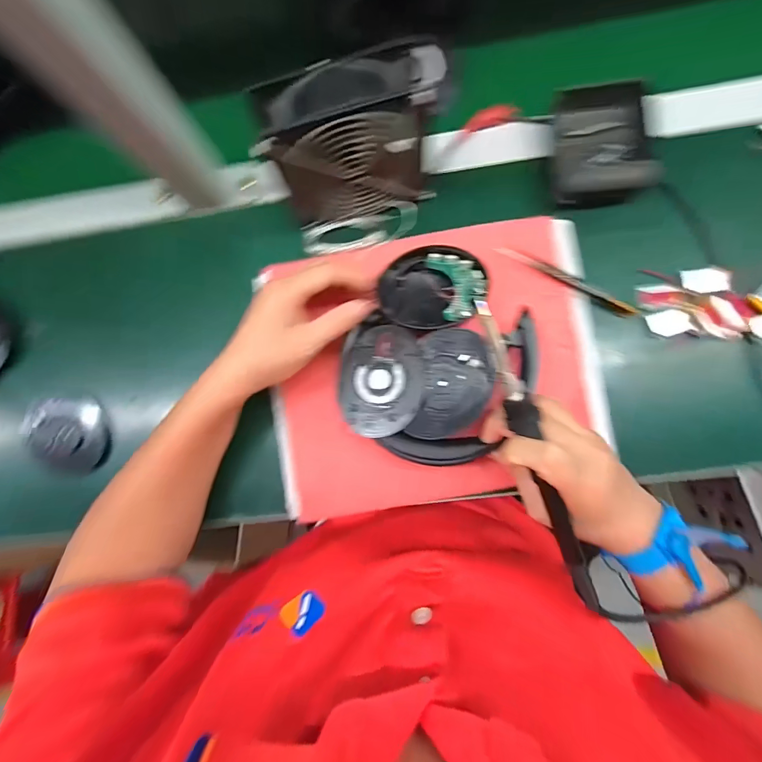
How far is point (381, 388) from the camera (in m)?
0.29
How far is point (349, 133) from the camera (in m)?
0.26
